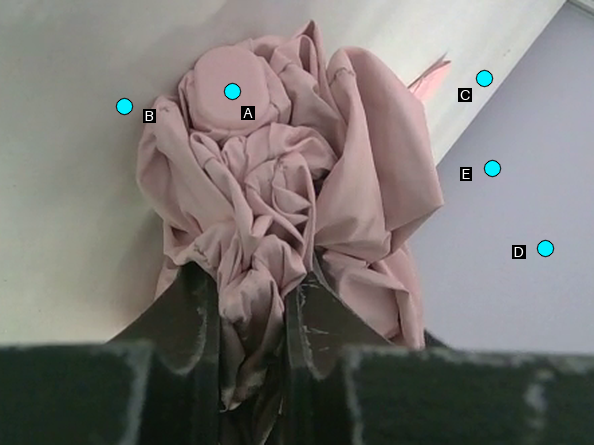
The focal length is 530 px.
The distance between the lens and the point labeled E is 791mm.
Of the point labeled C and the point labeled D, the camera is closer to the point labeled C.
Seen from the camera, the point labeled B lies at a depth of 103mm.
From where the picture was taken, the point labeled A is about 109mm away.
